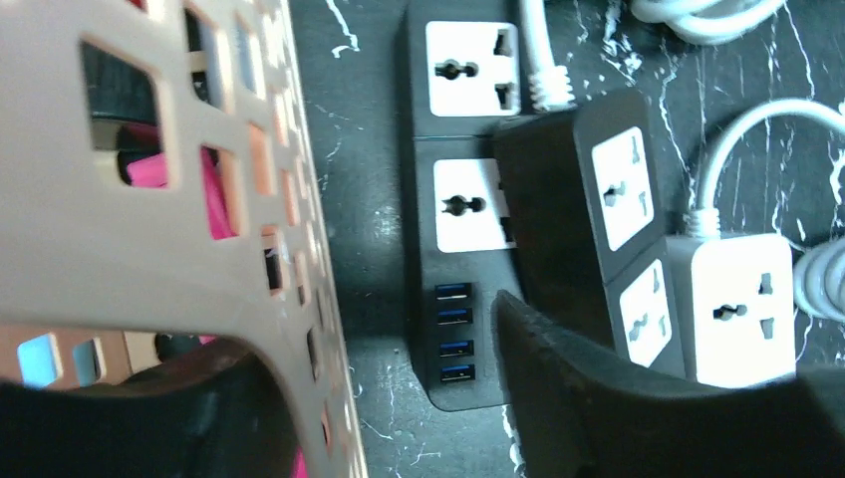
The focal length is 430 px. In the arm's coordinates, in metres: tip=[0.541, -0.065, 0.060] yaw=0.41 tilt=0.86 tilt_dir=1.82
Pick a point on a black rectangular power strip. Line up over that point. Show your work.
Black rectangular power strip: at (419, 300)
Spot straight below the gripper: (392, 281)
Gap right in the image ≈ 0.006 m
Gap up in the image ≈ -0.004 m
Image right, in the arm's axes = (cos(yaw), sin(yaw)) = (cos(0.41), sin(0.41)) = (0.917, 0.399)
Image up, in the arm's axes = (-sin(yaw), cos(yaw)) = (-0.399, 0.917)
Move = gap right * image right + gap up * image up = 0.006 * (0.917, 0.399) + (-0.004) * (-0.399, 0.917) = (0.007, -0.001) m
Goal = tip + move = (0.541, -0.065) + (0.007, -0.001) = (0.548, -0.066) m
Length of the move = sqrt(0.007^2 + (-0.001)^2) = 0.007 m
Lined up already (within 0.02 m)? 0.007 < 0.02, so yes
